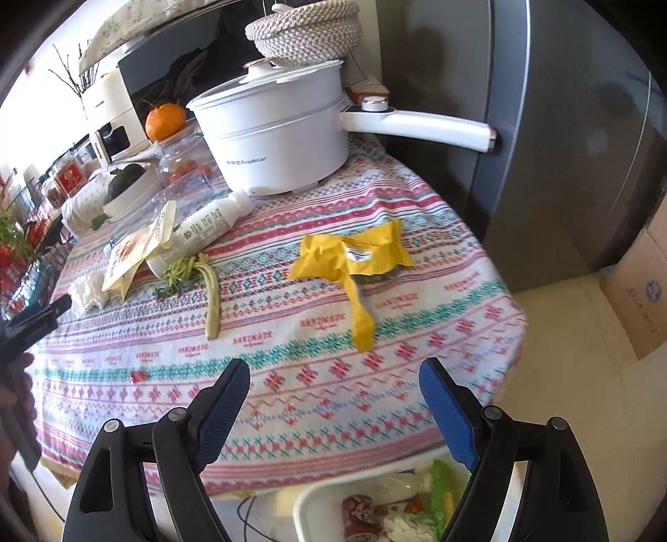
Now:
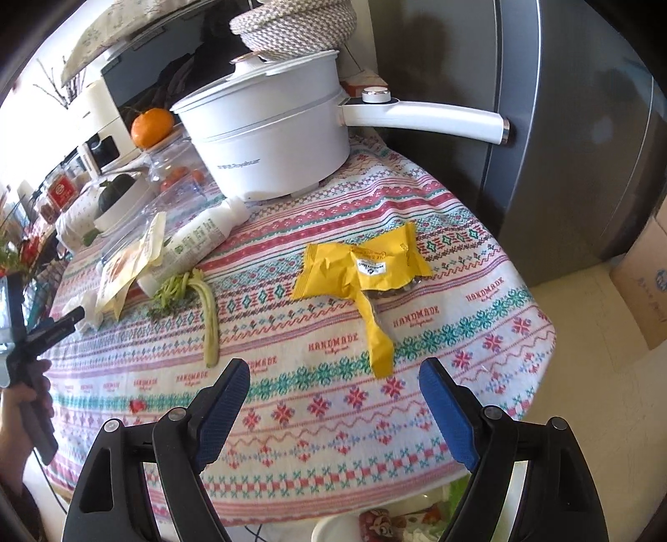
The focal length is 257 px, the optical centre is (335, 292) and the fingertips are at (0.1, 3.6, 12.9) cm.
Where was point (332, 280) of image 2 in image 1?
[323, 264]
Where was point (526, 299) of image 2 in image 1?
[499, 290]
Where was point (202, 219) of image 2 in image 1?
[210, 208]
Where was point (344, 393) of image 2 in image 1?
[330, 364]
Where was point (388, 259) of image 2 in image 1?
[374, 248]
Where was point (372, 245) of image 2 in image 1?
[361, 237]
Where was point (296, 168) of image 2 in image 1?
[298, 167]
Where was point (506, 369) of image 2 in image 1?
[477, 350]
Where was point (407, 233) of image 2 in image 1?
[393, 229]
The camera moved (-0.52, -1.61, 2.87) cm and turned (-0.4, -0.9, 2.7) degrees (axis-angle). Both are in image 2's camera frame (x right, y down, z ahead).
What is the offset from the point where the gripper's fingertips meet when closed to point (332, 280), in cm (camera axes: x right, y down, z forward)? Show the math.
In image 1: (323, 264)
Lens distortion: small
With the camera's turn undone = (323, 264) rotated by (0.4, 0.9, -2.7) degrees = (326, 263)
Shift in y = 263 − 280 = -17 px
Pixels from centre = 263 − 292 = -29 px
Depth = (focal length × move down − pixels from centre × move ahead) / shift = (257 × (-1.61) − (-29) × 2.87) / (-17) = (-413.77 − (-83.23)) / (-17) = -330.54 / (-17) = 19.4 cm
Right of the camera = (x − centre x) × depth / focal length = (332 − 335) × 19.4 / 257 = -0.2 cm
Down from the camera = (y − centre y) × depth / focal length = (280 − 292) × 19.4 / 257 = -0.9 cm
From the fingertips = (right, down, depth) − fingertips = (-0.2, -0.9, 19.4) − (0.1, 3.6, 12.9) = (-0.3, -4.5, 6.5) cm
Would closing now pinch that exact spot? no
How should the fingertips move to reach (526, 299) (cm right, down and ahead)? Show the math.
In image 1: (499, 290)
Lens distortion: too large to triangulate
Depth ≈ 16.9 cm
Right of the camera ≈ 15.7 cm
Down from the camera ≈ 0.5 cm
From the fingertips = (right, down, depth) − fingertips = (15.7, 0.5, 16.9) − (0.1, 3.6, 12.9) = (15.6, -3.1, 4.0) cm
Would closing now pinch that exact spot? no
